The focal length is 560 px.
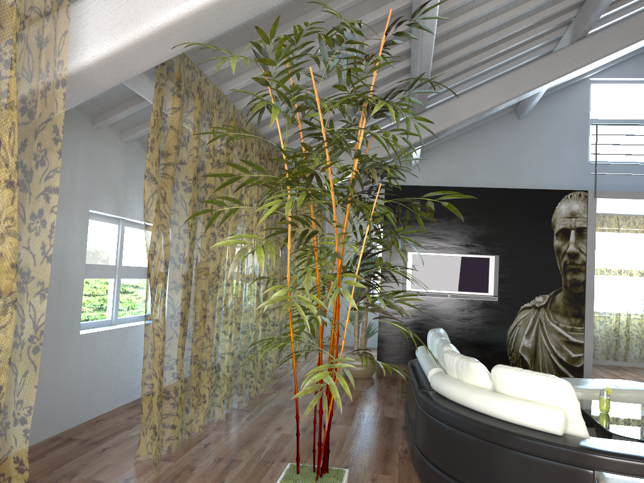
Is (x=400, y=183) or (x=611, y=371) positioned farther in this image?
(x=400, y=183)

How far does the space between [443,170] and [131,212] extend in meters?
6.34

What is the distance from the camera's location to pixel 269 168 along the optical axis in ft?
42.9

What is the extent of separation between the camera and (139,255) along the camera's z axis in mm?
5318

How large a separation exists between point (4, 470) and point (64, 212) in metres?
3.92

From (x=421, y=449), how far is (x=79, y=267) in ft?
8.85

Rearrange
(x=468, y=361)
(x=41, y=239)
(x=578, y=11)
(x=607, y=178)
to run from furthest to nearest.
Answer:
(x=607, y=178)
(x=41, y=239)
(x=578, y=11)
(x=468, y=361)

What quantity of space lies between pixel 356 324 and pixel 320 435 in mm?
4322

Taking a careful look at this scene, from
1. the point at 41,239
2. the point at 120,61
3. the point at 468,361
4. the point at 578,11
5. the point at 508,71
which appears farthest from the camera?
the point at 508,71

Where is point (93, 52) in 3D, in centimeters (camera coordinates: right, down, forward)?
(-102, -84, 249)

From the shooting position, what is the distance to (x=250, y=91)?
484 centimetres

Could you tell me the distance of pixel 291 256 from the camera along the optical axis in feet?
52.4

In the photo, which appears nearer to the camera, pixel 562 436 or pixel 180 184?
pixel 562 436

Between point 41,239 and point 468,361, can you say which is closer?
point 468,361

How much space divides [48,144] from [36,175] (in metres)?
0.43

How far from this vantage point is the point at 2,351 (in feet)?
37.4

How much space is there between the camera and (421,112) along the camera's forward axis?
6648 millimetres

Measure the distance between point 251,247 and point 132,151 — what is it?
716cm

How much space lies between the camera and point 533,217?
790 centimetres

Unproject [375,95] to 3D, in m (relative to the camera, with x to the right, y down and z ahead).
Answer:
(0.24, -0.65, 2.48)

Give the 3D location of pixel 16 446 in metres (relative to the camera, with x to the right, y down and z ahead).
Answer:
(-3.29, 2.21, 6.00)

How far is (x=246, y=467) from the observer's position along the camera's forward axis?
11.3 feet

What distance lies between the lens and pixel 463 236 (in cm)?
803
